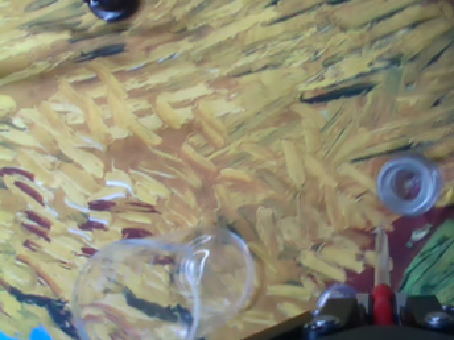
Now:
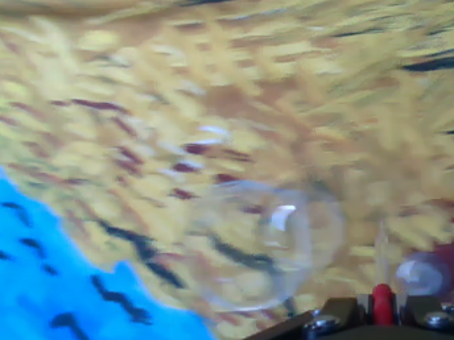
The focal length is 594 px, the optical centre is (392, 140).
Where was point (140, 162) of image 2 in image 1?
[47, 225]
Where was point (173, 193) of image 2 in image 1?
[83, 252]
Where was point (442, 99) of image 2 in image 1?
[344, 128]
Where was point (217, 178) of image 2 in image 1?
[125, 233]
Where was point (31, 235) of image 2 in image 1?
out of view
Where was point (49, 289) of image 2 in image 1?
out of view
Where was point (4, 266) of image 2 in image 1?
out of view
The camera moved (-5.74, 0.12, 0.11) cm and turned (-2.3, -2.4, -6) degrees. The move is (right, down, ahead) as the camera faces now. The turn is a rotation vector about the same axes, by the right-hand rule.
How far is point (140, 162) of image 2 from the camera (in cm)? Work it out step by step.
In image 1: (47, 225)
Lens distortion: small
With the camera's turn undone = (47, 225) rotated by (2.3, 2.4, 6) degrees = (75, 165)
Shift in x = 75 - 140 = -65 px
Pixels from centre = 75 - 392 = -317 px
Depth = (focal length · move right - pixels from centre · move ahead) / shift = (594 · (-5.74) - (-317) · 0.11) / (-65) = (-3409.56 - (-34.87)) / (-65) = -3374.69 / (-65) = 51.9 cm
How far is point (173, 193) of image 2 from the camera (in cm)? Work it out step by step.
In image 1: (83, 252)
Lens distortion: small
With the camera's turn undone = (83, 252) rotated by (2.3, 2.4, 6) degrees = (107, 195)
Shift in x = 107 - 173 = -66 px
Pixels from centre = 107 - 392 = -285 px
Depth = (focal length · move right - pixels from centre · move ahead) / shift = (594 · (-5.74) - (-285) · 0.11) / (-66) = (-3409.56 - (-31.35)) / (-66) = -3378.21 / (-66) = 51.2 cm
